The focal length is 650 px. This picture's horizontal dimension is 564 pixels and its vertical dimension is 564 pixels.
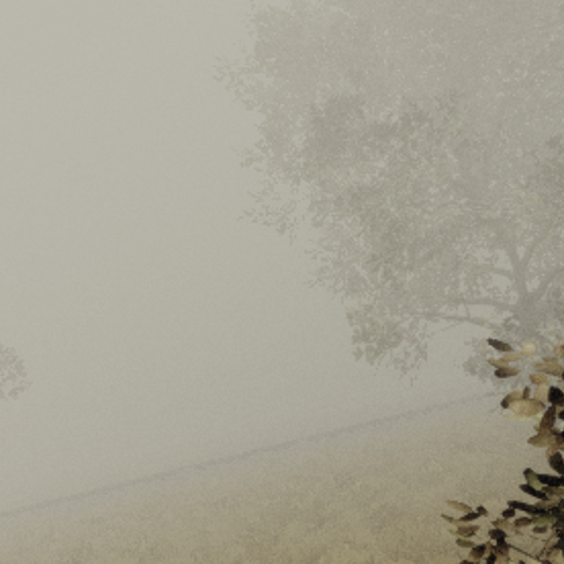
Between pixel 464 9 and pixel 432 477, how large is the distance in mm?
13421

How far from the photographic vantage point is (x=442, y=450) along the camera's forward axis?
76.0ft

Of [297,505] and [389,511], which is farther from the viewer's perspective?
[297,505]

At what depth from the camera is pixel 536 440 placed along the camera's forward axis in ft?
11.7

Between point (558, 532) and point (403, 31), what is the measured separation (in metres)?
18.5

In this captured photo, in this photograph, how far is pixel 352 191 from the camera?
17112 millimetres

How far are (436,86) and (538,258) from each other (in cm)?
732

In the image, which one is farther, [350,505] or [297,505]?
[297,505]

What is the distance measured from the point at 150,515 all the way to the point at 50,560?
3.86 meters

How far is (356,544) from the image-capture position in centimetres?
1254

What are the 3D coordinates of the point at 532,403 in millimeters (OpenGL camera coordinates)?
(1261, -633, -3550)

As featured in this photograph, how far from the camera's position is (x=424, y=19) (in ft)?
64.0

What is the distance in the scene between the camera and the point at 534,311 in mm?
20985

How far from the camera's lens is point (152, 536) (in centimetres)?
1702

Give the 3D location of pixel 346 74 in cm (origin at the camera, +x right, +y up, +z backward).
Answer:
(169, 582, -1899)

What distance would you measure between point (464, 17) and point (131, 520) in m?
18.1

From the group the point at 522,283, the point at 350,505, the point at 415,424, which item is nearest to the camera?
the point at 350,505

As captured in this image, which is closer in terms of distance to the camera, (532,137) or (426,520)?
(426,520)

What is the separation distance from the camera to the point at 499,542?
15.1ft

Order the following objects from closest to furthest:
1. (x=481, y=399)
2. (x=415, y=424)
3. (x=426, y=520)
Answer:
(x=426, y=520) < (x=415, y=424) < (x=481, y=399)

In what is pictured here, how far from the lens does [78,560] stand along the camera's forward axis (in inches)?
590

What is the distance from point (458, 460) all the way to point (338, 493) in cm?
352
